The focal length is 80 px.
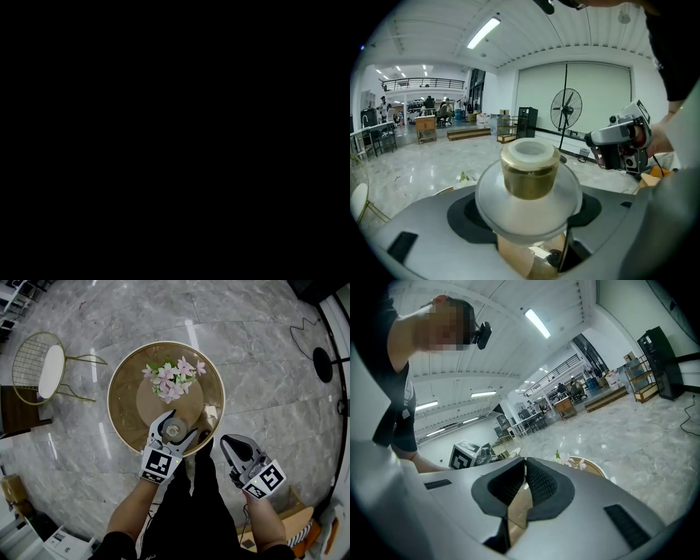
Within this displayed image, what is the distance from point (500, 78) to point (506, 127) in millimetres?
2426

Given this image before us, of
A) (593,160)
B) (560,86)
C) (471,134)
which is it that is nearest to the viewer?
(593,160)

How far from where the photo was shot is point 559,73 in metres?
1.92

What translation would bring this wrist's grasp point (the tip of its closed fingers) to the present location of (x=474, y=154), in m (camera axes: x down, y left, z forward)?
(0.227, 1.081, 1.421)

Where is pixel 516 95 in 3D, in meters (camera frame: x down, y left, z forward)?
(-1.727, 0.361, 2.930)

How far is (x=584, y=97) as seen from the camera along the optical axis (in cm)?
171.7

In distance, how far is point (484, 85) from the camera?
3717mm

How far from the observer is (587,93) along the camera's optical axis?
164.8cm

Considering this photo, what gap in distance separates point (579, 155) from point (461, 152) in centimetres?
276.5

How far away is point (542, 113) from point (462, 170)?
96.24 inches

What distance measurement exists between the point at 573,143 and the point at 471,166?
2252 mm

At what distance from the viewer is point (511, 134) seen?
8.919ft

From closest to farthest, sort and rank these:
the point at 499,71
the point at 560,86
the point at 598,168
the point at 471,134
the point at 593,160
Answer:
the point at 598,168, the point at 593,160, the point at 560,86, the point at 471,134, the point at 499,71

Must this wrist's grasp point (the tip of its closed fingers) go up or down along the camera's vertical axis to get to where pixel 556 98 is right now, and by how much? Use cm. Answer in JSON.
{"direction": "up", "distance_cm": 96.8}

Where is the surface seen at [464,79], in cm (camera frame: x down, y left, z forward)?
(-577.9, 576.3, 562.6)

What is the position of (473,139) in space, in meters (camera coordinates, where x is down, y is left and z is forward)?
(-0.056, 1.693, 2.401)

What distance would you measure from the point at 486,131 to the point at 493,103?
148.2cm

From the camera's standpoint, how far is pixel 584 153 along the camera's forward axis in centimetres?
167.9

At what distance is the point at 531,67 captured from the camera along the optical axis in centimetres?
235.8

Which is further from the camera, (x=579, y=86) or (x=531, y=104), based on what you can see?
(x=531, y=104)

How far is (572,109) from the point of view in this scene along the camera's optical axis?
4.524 feet

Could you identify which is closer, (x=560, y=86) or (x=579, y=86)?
(x=579, y=86)

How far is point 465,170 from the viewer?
3.481 feet

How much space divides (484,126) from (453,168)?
2.52 metres

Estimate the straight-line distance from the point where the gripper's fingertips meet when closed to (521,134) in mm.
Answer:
2227

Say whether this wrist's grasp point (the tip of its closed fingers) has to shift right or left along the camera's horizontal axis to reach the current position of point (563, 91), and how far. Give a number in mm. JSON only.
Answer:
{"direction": "right", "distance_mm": 718}
